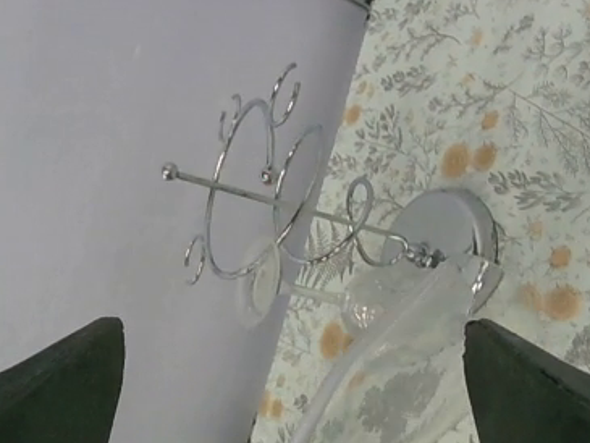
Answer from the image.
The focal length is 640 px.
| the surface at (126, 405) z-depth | 859 millimeters. |
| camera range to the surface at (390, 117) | 786 millimeters. |
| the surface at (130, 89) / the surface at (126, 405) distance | 422 millimeters. |
